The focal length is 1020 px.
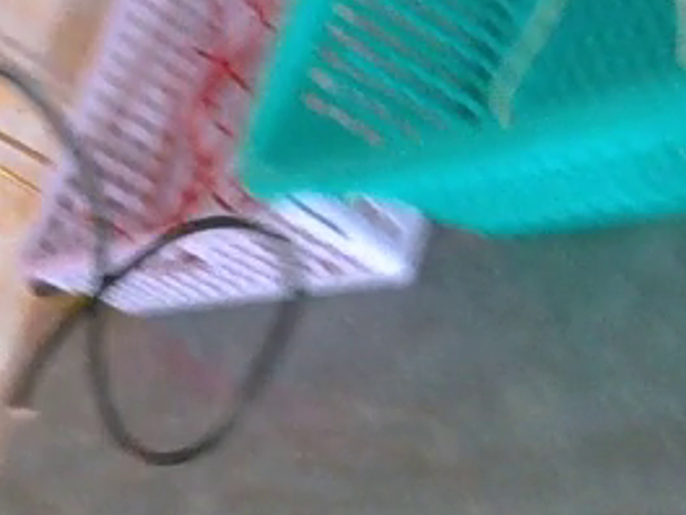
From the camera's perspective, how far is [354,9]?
43.3 centimetres

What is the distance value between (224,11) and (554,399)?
16.37 inches

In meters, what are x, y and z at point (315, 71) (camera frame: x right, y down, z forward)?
(-0.012, -0.073, 0.417)

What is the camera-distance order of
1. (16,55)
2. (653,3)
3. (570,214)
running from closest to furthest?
(570,214) → (653,3) → (16,55)

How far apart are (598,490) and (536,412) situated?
0.139 ft

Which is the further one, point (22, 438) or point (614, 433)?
point (22, 438)

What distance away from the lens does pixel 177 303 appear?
0.575 meters

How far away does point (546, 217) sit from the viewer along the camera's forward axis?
39.8 centimetres

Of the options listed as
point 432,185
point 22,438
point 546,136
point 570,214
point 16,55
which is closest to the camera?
point 546,136

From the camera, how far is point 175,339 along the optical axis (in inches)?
22.88

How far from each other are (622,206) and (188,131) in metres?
0.352

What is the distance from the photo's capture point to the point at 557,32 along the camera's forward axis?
0.465 meters

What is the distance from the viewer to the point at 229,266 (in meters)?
0.490

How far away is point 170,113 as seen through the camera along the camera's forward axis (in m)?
0.661

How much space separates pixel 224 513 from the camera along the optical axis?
18.77 inches

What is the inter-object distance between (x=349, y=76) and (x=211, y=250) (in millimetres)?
102

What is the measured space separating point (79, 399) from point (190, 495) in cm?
16.0

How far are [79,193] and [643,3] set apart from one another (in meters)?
0.332

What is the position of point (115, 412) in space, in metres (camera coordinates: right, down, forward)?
(-0.135, 0.092, 0.590)

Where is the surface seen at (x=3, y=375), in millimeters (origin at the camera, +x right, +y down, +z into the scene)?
(-269, 92, 777)

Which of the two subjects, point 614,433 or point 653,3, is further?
point 653,3

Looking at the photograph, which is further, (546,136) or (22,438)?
(22,438)

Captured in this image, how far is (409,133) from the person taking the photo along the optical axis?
1.434 ft
